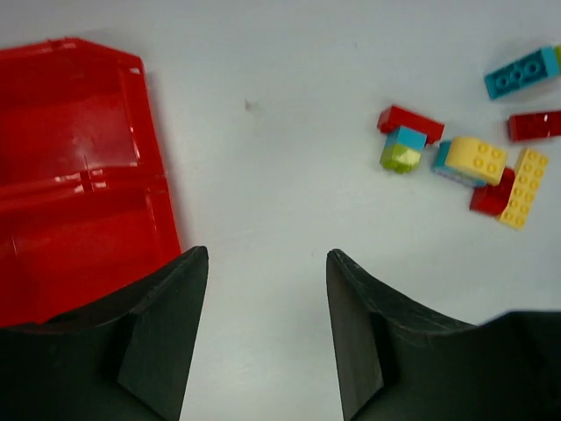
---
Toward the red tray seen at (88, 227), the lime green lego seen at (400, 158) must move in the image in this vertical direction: down.
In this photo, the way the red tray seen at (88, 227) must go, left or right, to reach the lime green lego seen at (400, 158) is right.
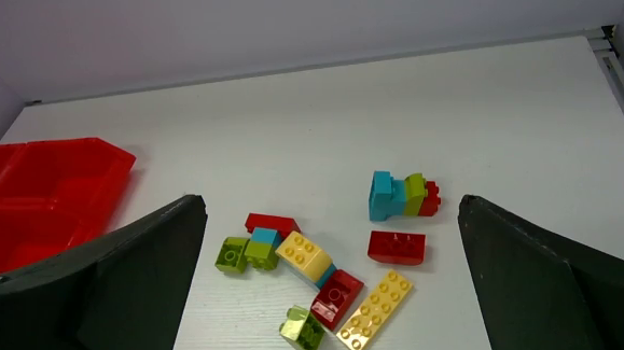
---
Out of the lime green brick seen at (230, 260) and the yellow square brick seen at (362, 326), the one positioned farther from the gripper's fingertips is the lime green brick.
